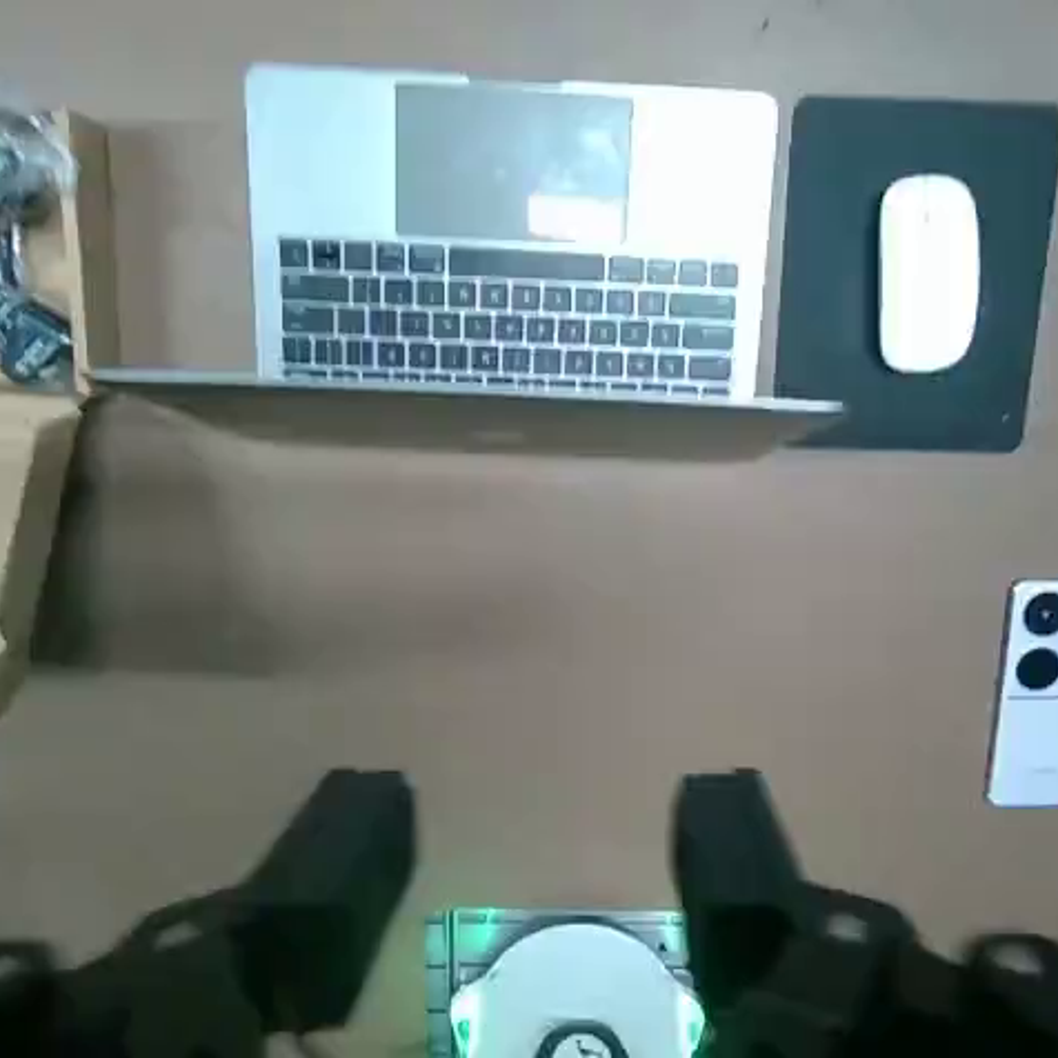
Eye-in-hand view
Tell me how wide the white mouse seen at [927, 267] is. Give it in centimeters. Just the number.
5.8
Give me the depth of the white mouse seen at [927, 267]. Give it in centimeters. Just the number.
50.2
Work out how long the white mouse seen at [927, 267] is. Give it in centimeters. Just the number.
11.5
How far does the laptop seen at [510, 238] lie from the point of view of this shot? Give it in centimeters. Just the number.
51.0
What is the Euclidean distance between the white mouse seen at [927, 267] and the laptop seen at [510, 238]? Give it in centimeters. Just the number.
24.7
